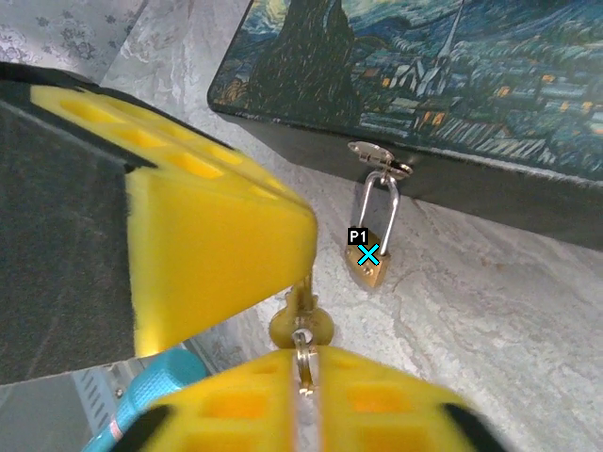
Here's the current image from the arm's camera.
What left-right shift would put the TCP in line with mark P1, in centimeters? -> 4 cm right
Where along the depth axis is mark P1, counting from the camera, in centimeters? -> about 21 cm
